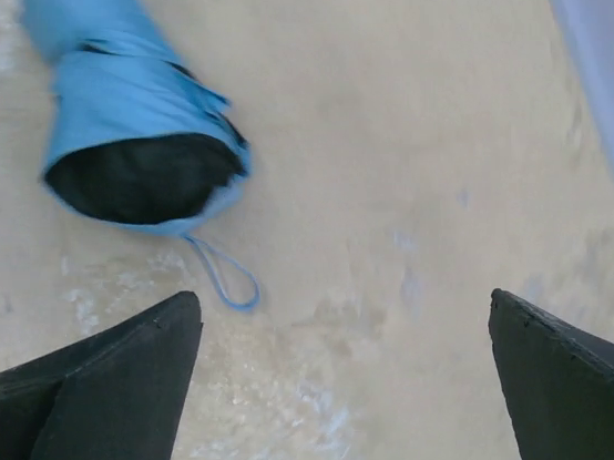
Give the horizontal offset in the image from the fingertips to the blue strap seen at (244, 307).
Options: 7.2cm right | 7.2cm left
7.2cm left
